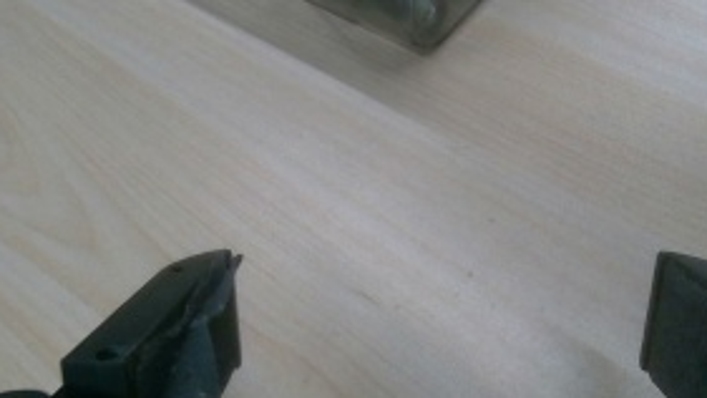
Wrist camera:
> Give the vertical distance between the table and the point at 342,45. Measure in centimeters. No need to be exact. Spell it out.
zero centimetres
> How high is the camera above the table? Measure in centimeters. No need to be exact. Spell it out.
twelve centimetres
